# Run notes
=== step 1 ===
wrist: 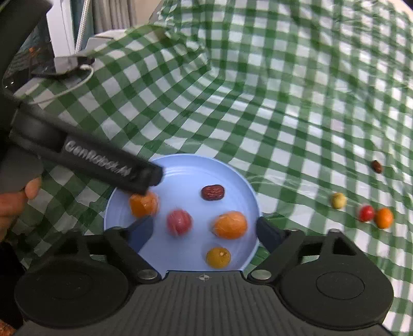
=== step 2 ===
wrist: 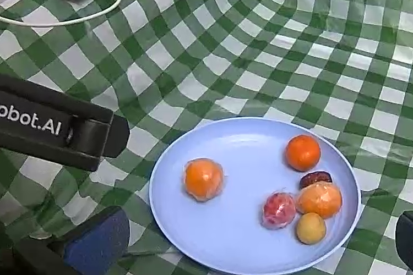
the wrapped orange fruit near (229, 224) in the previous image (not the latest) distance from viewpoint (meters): 0.218
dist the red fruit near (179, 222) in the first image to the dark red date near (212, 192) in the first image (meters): 0.063
